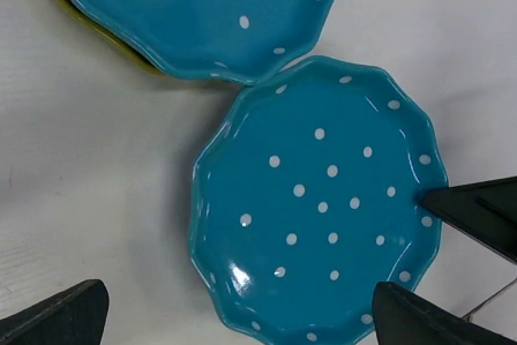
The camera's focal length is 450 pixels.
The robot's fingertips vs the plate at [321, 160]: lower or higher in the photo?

lower

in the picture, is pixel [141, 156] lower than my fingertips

no

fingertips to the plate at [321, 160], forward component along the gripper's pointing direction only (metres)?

0.149

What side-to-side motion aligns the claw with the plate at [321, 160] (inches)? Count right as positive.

+1.9

